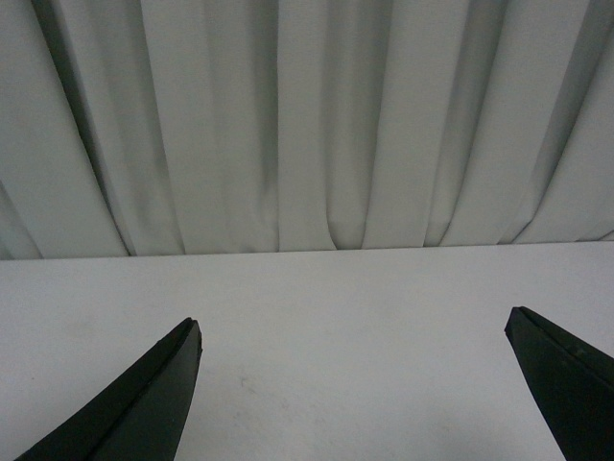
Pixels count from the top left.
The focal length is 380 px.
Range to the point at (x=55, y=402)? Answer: 37.7 centimetres
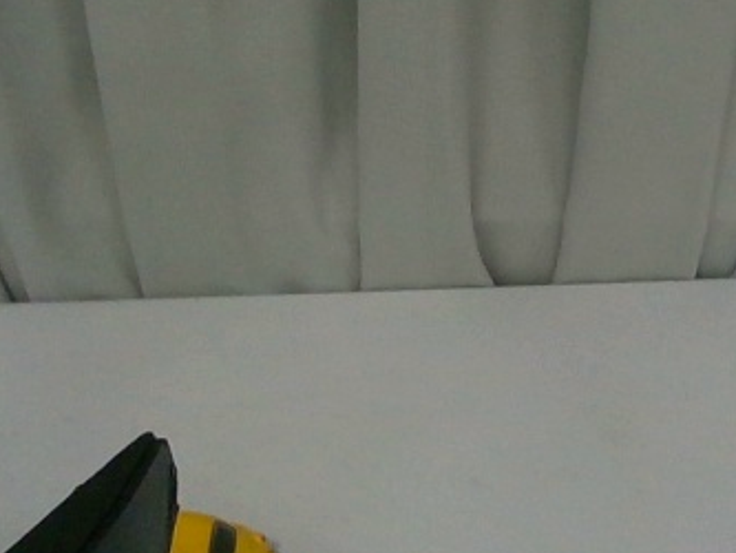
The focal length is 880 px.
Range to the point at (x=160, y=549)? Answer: 10.2 centimetres
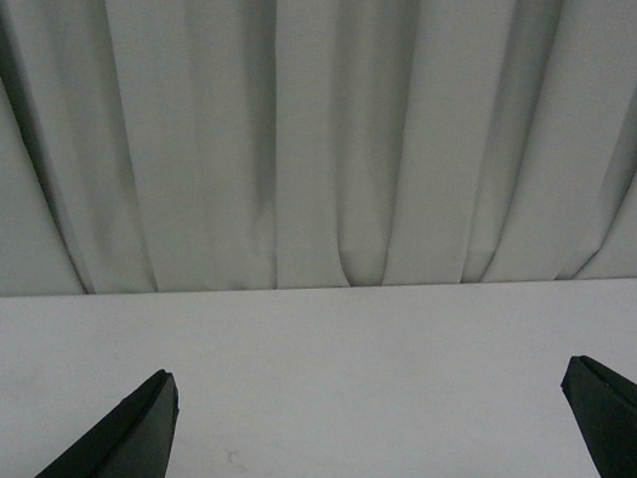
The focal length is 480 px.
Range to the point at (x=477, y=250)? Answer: 56.3 centimetres
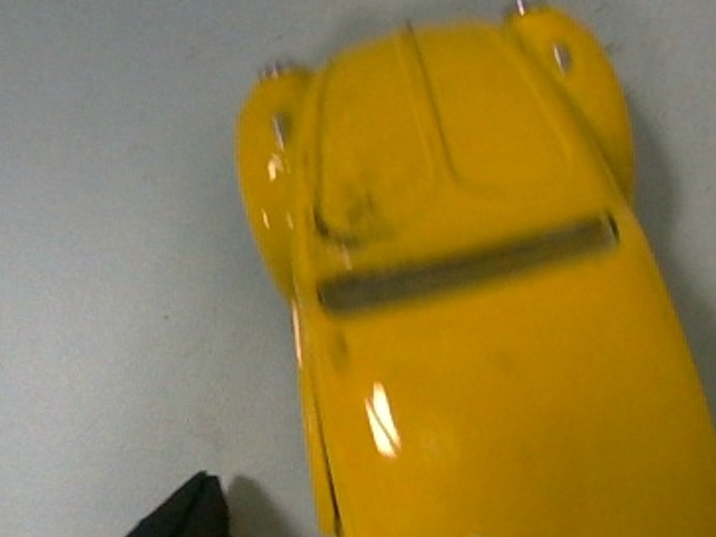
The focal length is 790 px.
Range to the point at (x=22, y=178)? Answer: 12.0 centimetres
